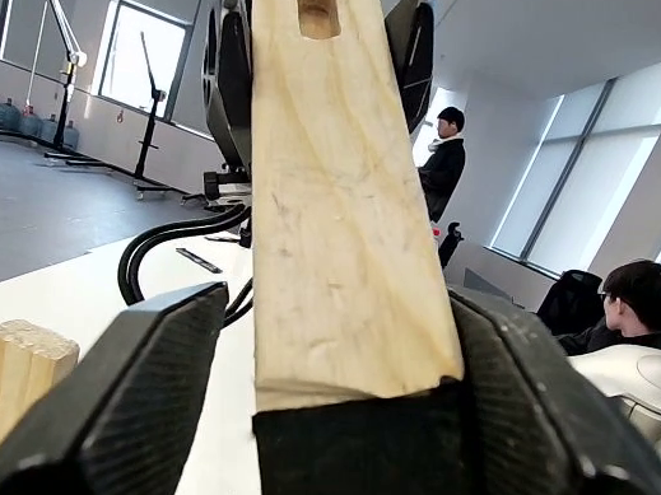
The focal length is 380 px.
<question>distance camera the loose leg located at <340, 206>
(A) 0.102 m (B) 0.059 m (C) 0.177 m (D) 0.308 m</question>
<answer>A</answer>
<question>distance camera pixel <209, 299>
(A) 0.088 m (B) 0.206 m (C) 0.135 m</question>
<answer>A</answer>
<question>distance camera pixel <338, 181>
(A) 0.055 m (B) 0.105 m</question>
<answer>B</answer>
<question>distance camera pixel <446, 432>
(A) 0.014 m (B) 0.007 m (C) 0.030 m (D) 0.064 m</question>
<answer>D</answer>
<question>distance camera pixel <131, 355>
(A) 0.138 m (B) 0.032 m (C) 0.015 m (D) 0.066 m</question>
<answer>D</answer>
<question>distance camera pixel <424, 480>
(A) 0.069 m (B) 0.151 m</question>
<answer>A</answer>
